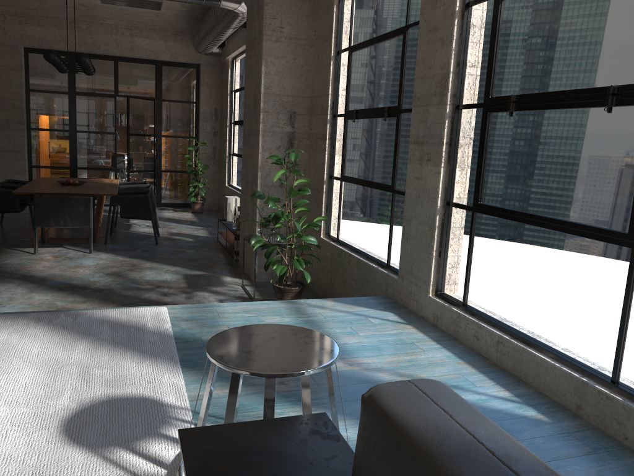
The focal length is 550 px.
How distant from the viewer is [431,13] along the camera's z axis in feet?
12.2

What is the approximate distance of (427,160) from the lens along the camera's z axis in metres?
3.77

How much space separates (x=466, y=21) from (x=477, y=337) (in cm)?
196

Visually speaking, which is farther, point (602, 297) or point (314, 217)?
point (314, 217)

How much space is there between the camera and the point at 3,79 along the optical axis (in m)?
10.6

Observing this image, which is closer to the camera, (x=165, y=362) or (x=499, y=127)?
(x=165, y=362)

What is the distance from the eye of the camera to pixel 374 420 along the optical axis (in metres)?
1.05

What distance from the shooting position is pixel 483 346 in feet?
10.4

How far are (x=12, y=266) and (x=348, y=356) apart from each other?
16.4ft

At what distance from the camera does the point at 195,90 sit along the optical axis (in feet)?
39.3

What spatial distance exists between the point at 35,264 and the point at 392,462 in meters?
6.57

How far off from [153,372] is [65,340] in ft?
2.25

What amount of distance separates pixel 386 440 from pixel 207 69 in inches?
462

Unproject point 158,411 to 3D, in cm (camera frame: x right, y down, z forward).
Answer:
(-67, 73, 233)

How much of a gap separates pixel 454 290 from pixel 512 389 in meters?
0.95

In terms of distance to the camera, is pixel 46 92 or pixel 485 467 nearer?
pixel 485 467

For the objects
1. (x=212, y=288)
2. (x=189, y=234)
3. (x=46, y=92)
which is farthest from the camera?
(x=46, y=92)

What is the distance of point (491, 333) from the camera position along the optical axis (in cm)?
311

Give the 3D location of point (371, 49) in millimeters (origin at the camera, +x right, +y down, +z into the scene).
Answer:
(477, -1637, 4783)

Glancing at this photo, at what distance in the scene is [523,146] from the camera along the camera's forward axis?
296 cm

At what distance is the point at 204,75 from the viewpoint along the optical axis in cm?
1175

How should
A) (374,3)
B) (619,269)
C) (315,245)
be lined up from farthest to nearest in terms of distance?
(315,245) → (374,3) → (619,269)

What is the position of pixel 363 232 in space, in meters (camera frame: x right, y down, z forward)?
(0.42, -0.05, 4.96)
